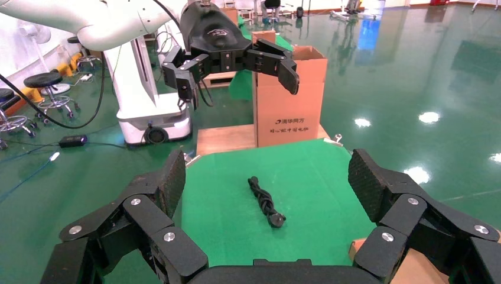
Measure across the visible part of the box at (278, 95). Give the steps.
Real size ≈ 41.1 cm
Opposite edges: (253, 97), (322, 94)
Size in the image = √((322 − 253)² + (97 − 94)²) = 69 px
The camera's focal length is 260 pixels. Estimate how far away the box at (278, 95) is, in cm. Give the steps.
Depth = focal length × real size ÷ size in the image = 260 × 41.1 ÷ 69 = 154.9 cm
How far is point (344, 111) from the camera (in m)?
2.645
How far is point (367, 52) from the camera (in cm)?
420.6
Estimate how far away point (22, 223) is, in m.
1.650
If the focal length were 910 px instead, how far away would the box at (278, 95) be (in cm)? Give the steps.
Depth = focal length × real size ÷ size in the image = 910 × 41.1 ÷ 69 = 542.0 cm
